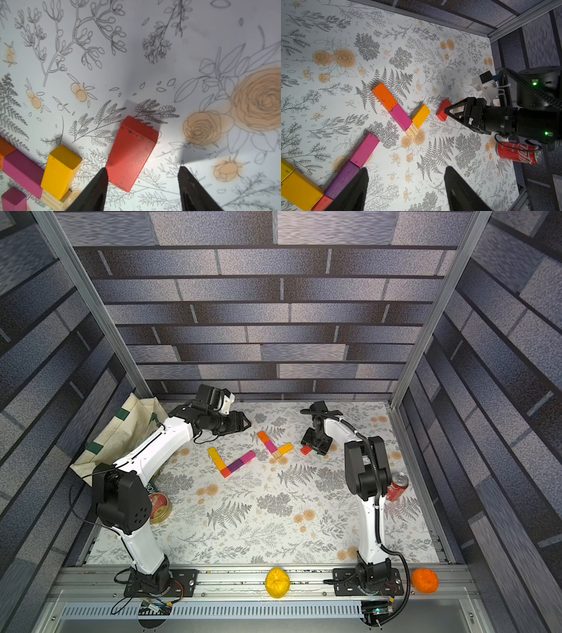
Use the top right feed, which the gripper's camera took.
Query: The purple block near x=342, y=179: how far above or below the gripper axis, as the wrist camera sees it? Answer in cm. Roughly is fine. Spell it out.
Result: Twelve centimetres down.
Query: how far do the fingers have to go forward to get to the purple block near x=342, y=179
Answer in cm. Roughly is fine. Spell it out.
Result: Seven centimetres.
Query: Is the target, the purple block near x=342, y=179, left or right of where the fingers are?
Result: Left.
